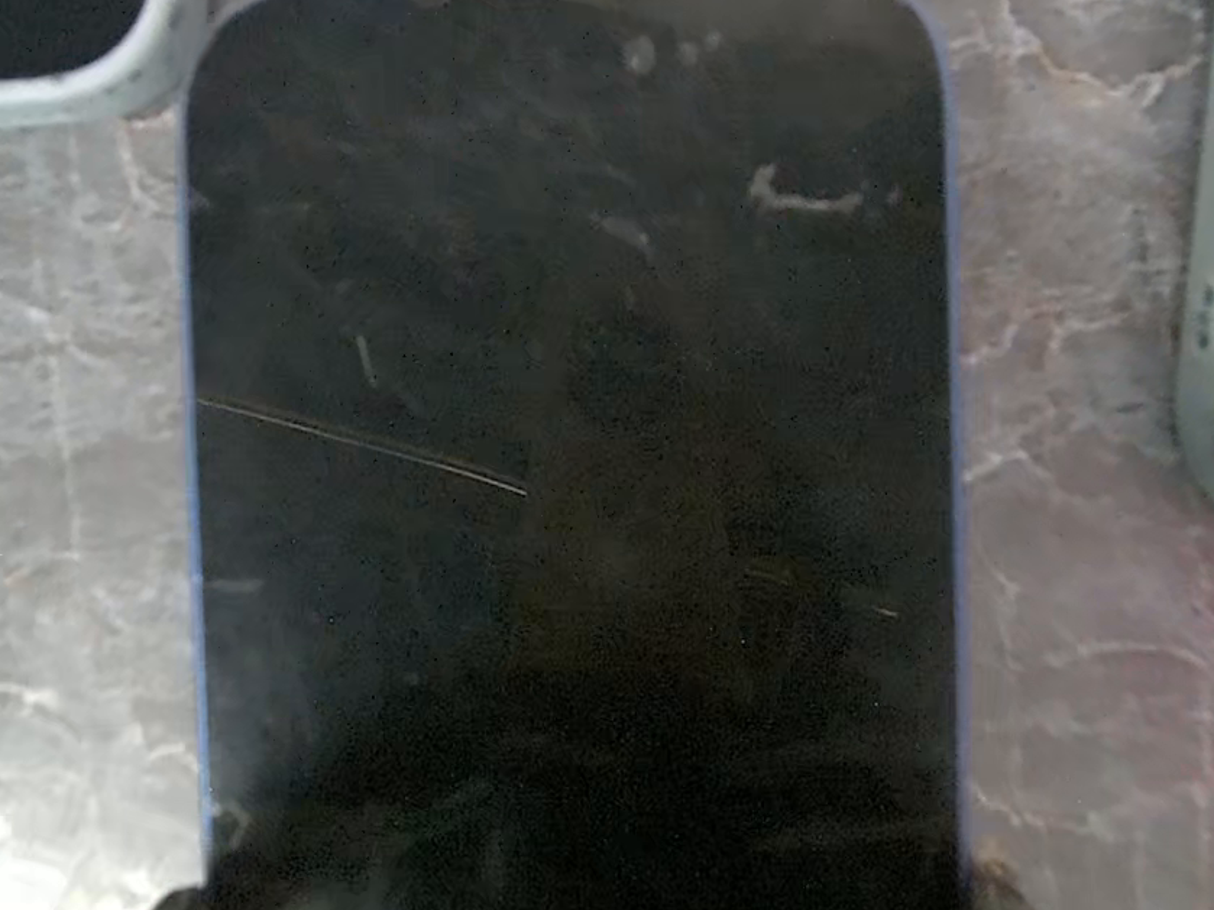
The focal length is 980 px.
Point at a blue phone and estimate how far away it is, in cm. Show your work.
Position in the image: (567, 401)
Opposite edges: (199, 644), (957, 627)
Size in the image = √((957 − 199)² + (644 − 627)²) = 758 px
True size ≈ 6.5 cm
Distance = focal length × true size ÷ size in the image = 980 × 6.5 ÷ 758 = 8.4 cm
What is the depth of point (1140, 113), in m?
0.111
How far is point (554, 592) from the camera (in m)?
0.084
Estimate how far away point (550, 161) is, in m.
0.084
